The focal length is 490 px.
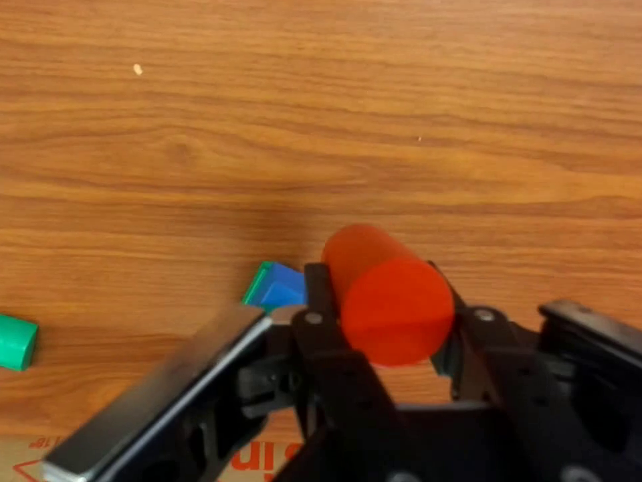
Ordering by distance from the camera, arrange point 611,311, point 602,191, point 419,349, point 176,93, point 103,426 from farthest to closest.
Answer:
point 611,311 > point 602,191 > point 176,93 > point 419,349 > point 103,426

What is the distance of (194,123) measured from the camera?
27.9cm

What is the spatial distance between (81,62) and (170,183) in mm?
80

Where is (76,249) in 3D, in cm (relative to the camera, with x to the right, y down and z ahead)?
(-15.4, 0.5, 30.1)

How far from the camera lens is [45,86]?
0.872 ft

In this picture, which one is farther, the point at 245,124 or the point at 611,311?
the point at 611,311

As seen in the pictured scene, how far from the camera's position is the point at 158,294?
1.035 ft

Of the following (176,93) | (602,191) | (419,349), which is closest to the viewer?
(419,349)

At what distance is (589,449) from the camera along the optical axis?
0.253 feet

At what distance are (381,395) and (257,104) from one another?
220 mm

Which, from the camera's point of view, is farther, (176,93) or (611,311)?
(611,311)

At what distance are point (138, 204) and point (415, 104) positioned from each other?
17.4 centimetres

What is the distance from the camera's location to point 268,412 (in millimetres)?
121

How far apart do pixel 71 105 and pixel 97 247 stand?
86 mm

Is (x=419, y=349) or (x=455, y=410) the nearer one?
(x=455, y=410)

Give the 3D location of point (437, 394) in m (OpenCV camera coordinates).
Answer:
(0.084, 0.111, 0.360)

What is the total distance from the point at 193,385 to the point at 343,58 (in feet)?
0.72

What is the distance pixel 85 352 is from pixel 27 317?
0.145 ft

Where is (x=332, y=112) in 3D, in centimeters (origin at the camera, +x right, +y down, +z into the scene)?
(0.6, -7.4, 28.2)

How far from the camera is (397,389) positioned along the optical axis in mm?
356

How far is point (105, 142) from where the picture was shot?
0.914 ft

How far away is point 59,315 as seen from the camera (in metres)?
0.32

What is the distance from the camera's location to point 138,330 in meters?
0.32
